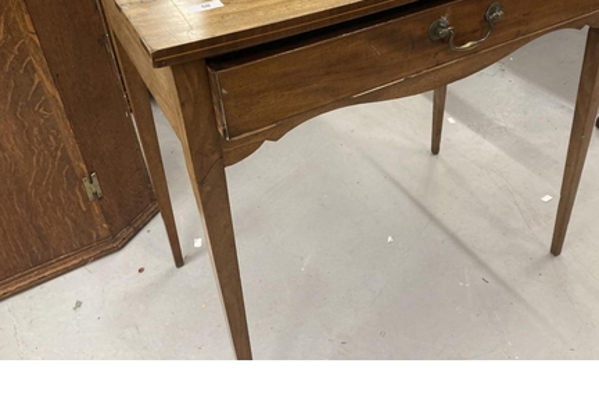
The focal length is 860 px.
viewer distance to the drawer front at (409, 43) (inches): 55.1
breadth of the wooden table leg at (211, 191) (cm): 4.4
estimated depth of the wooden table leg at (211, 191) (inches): 53.1
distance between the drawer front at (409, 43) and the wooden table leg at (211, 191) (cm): 39.6
